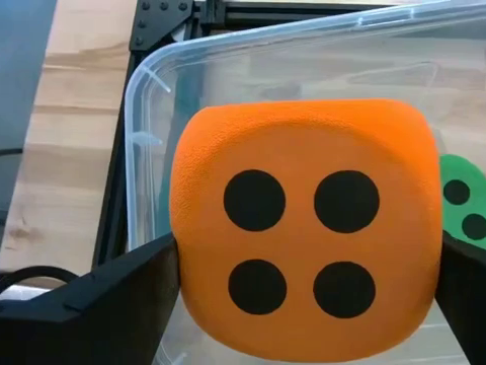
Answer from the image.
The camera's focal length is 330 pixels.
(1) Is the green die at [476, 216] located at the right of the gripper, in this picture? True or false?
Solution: true
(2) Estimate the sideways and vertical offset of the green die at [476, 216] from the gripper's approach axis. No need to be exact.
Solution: 12 cm to the right, then 4 cm down
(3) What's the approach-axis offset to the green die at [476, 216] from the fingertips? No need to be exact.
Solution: 10 cm
